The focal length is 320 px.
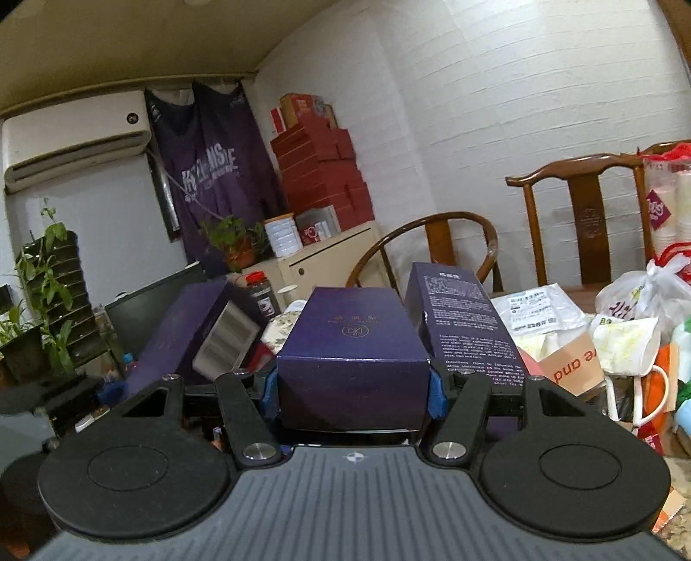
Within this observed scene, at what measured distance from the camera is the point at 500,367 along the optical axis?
0.152m

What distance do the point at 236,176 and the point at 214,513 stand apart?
5.908 ft

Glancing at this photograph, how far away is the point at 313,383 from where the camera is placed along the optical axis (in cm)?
10.1

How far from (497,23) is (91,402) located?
5.081 ft

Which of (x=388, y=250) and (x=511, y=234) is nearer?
(x=511, y=234)

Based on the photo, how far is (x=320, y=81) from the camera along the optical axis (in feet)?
5.067

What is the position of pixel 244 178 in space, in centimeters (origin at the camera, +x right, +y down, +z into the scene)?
(-62.1, -54.9, 165.8)

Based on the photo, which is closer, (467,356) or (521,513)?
(521,513)

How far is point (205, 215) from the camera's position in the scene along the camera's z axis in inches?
60.53

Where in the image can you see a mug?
(287, 294)

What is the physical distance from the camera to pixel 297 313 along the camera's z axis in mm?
712

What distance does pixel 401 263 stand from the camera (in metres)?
1.631

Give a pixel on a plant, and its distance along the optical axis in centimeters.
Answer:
(233, 242), 129.2 centimeters

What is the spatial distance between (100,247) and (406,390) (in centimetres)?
166.4

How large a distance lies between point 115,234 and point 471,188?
170.3 cm

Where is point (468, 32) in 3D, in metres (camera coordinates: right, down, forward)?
(0.473, -1.032, 1.012)

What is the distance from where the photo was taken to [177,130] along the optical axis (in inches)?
54.15

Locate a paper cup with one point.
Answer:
(570, 363)

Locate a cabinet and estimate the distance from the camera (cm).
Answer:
(328, 255), 132.7 cm

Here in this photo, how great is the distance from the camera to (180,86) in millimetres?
1380
